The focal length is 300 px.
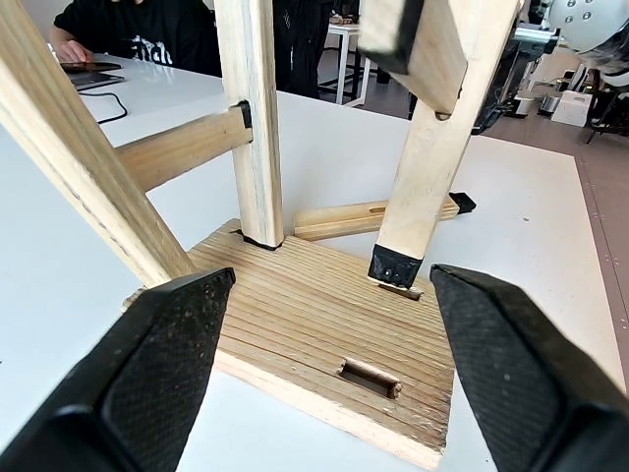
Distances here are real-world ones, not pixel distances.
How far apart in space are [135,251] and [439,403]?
0.636ft

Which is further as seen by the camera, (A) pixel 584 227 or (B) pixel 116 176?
(A) pixel 584 227

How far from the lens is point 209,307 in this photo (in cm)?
8.4

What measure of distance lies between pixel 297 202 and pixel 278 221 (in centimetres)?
10.5

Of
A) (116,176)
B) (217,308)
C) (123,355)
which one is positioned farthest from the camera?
(116,176)

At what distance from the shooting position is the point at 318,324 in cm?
21.7

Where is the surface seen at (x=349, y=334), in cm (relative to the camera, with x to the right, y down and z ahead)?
(1.9, 5.7, 21.2)

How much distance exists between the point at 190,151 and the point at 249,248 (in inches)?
4.53

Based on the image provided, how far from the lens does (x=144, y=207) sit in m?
0.153

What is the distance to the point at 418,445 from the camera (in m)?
0.162

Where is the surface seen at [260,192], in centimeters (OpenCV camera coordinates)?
(-5.2, -5.2, 25.0)

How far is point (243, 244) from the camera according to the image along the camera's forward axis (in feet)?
0.933

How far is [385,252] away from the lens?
0.732 feet

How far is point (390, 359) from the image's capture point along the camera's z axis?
198 mm

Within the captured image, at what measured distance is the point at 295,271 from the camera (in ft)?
0.857

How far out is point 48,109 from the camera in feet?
0.360

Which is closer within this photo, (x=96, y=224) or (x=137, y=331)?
(x=137, y=331)

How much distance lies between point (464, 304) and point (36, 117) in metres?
0.159

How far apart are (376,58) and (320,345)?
0.558 feet

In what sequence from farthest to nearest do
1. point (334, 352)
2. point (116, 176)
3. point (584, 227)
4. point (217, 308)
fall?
point (584, 227) → point (334, 352) → point (116, 176) → point (217, 308)

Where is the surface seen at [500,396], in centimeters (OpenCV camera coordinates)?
(3.8, 3.0, 6.3)

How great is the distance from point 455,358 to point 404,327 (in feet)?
0.458

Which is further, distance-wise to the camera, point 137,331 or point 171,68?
point 171,68
